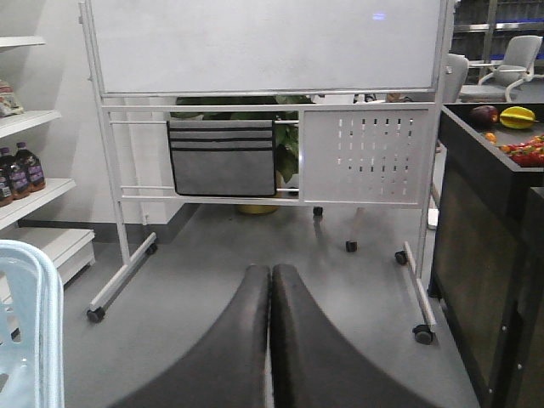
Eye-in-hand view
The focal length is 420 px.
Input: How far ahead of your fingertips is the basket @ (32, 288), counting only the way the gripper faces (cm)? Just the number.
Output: 20.0
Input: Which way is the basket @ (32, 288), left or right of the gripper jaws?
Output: left
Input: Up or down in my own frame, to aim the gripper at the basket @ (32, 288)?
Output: down
